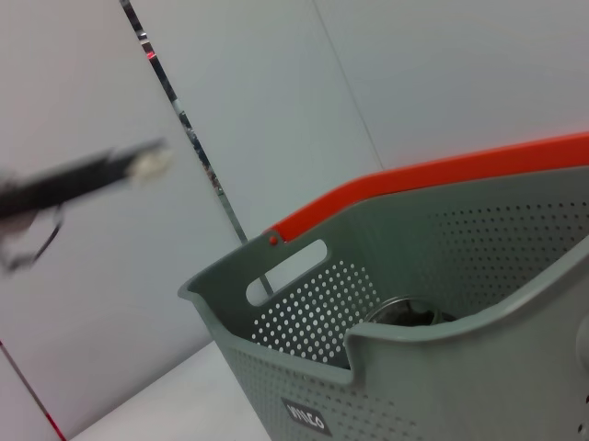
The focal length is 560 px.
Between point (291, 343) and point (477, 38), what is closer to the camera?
point (477, 38)

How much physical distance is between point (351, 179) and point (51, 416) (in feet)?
1.897

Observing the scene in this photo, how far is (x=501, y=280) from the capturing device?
54.5 cm

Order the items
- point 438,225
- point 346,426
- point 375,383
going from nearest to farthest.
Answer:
point 375,383 < point 346,426 < point 438,225

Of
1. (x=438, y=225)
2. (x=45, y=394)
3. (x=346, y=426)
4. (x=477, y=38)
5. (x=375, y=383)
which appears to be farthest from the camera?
(x=45, y=394)

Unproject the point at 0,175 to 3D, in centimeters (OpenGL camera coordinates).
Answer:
(-43.3, 6.8, -81.3)

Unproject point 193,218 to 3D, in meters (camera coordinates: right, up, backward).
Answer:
(-0.181, 0.007, -0.946)

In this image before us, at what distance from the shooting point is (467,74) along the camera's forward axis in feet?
1.602

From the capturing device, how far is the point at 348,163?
0.680 metres

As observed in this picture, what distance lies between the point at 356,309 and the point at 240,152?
34.8 centimetres

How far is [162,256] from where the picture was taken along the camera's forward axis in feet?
3.023

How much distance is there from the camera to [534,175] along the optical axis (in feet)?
1.518

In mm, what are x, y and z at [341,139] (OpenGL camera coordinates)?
(50, 100, -668)

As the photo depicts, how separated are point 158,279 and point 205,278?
40.1cm

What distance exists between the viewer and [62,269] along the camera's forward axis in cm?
85.1

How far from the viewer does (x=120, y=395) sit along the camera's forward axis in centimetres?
89.0

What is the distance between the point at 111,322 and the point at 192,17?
0.479 meters

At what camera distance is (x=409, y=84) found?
54.7 centimetres

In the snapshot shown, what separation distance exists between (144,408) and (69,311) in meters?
0.189

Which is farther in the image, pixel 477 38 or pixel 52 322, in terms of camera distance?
pixel 52 322

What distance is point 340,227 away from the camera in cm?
63.1

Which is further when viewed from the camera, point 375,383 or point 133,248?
point 133,248

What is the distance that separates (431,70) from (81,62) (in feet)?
1.895
